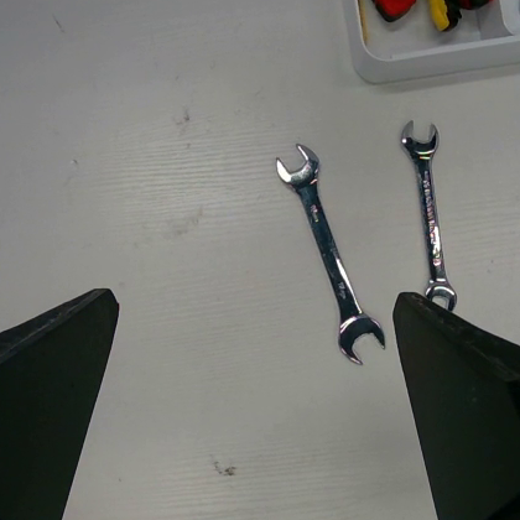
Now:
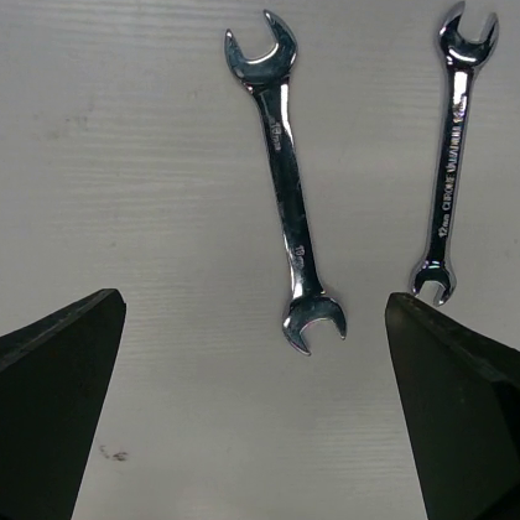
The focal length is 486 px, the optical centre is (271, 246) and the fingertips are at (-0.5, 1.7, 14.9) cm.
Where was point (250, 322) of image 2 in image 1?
[314, 342]
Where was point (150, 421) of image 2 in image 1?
[250, 435]
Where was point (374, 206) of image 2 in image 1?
[386, 250]
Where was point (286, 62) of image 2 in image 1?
[313, 170]
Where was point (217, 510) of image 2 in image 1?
out of view
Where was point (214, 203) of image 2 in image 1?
[280, 261]
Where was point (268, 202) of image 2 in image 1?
[315, 256]
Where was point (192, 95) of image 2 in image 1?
[259, 198]
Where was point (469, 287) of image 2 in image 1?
[468, 299]
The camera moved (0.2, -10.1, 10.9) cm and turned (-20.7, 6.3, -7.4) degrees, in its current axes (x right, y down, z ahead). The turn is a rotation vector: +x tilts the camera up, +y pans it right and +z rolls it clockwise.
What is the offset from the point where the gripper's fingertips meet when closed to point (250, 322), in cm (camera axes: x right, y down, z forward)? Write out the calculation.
Match in image 1: (314, 342)
Lens distortion: small
With the camera's turn undone = (314, 342) rotated by (20.7, -6.3, 7.4) degrees = (259, 166)
Disparity in y = 166 − 322 = -156 px
Pixels from centre = 166 − 246 = -80 px
Depth = (focal length × move down − pixels from centre × move ahead) / disparity = (486 × (-10.1) − (-80) × 10.9) / (-156) = (-4908.6 − (-872)) / (-156) = -4036.6 / (-156) = 25.9 cm
Right of the camera = (x − centre x) × depth / focal length = (250 − 271) × 25.9 / 486 = -1.1 cm
Down from the camera = (y − centre y) × depth / focal length = (322 − 246) × 25.9 / 486 = 4.1 cm
From the fingertips = (right, down, depth) − fingertips = (-1.1, 4.1, 25.9) − (-0.5, 1.7, 14.9) = (-0.6, 2.4, 11.0) cm
Between the fingers? no
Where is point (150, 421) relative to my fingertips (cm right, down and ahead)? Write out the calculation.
Match in image 1: (250, 435)
Lens distortion: small
With the camera's turn undone = (250, 435) rotated by (20.7, -6.3, 7.4) degrees = (187, 245)
Disparity in y = 245 − 421 = -176 px
Pixels from centre = 245 − 246 = -1 px
Depth = (focal length × move down − pixels from centre × move ahead) / disparity = (486 × (-10.1) − (-1) × 10.9) / (-176) = (-4908.6 − (-10.9)) / (-176) = -4897.7 / (-176) = 27.8 cm
Right of the camera = (x − centre x) × depth / focal length = (150 − 271) × 27.8 / 486 = -6.9 cm
Down from the camera = (y − centre y) × depth / focal length = (421 − 246) × 27.8 / 486 = 10.0 cm
From the fingertips = (right, down, depth) − fingertips = (-6.9, 10.0, 27.8) − (-0.5, 1.7, 14.9) = (-6.4, 8.3, 12.9) cm
Between the fingers? no
